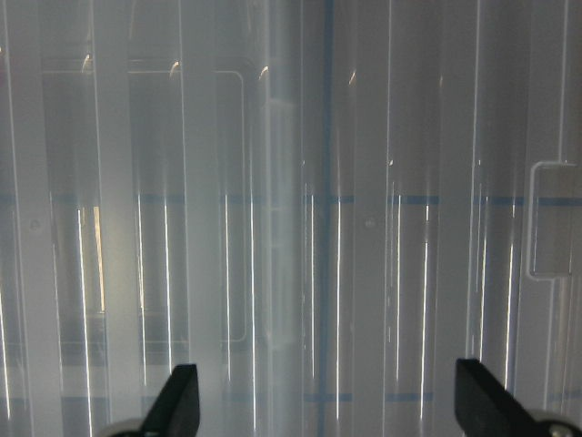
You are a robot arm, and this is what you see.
### how far away is pixel (x=513, y=382) from the camera in this shot
Measure in m. Just the number.
0.513

### What distance separates pixel (x=501, y=151) from the camera (m)? Just the number.
0.483

### Pixel (x=501, y=151) is how far from pixel (x=512, y=169) (m)? Just the number.
0.025

